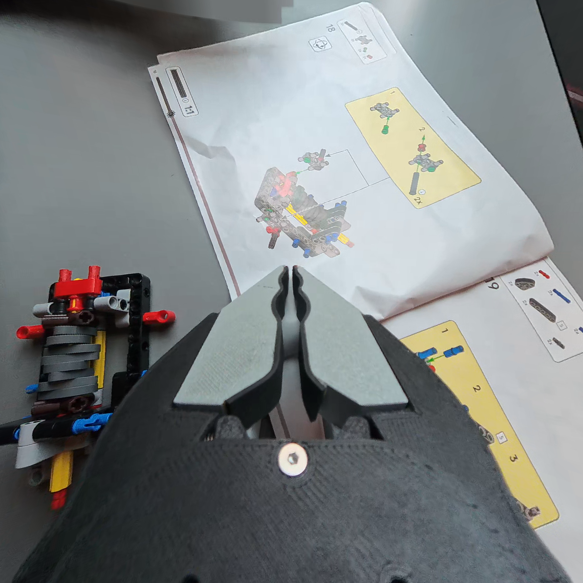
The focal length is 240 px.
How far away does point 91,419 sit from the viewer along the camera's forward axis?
104 millimetres

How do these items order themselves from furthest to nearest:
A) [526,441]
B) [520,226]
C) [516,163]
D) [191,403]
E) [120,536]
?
[516,163] > [520,226] > [526,441] > [191,403] > [120,536]

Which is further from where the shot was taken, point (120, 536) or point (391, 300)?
point (391, 300)

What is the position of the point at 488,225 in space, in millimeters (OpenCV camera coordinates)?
(121, -40, 150)

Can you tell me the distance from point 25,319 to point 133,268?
0.07 metres

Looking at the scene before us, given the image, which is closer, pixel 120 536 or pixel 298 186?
pixel 120 536

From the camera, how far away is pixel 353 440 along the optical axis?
0.05 meters

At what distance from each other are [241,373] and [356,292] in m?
0.10

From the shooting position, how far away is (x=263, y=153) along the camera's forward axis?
18.1cm

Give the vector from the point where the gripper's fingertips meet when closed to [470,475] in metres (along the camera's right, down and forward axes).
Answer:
(0.038, 0.053, -0.102)

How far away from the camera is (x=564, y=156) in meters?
0.17

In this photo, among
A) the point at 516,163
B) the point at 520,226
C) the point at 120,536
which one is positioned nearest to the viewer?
the point at 120,536

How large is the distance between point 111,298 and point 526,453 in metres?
0.23

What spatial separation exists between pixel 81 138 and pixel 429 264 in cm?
26.9

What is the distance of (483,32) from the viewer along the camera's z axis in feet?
0.68

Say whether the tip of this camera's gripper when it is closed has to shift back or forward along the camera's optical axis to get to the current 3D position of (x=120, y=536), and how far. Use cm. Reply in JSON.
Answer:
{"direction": "back", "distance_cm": 11.3}

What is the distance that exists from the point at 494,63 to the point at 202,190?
0.25m

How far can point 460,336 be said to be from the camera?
0.460 ft

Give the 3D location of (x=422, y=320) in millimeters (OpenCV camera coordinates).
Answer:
(77, 17, 144)

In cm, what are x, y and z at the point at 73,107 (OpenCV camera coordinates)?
(-17.6, -14.9, 19.7)

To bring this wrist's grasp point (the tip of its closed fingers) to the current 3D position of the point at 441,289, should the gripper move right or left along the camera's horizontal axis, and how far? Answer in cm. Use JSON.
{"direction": "right", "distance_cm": 9.0}

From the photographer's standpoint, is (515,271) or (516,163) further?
(516,163)

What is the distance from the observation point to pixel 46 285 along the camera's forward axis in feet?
0.52

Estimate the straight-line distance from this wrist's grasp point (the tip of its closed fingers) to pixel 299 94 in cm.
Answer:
14.7

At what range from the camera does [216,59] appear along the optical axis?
0.21 m

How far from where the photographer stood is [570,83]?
7.35 inches

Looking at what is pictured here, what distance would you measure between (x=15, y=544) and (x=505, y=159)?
365mm
